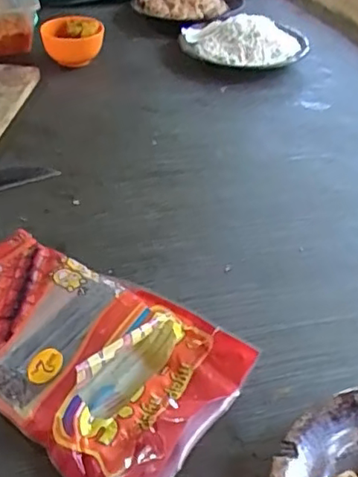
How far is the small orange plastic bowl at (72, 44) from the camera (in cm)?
83.3
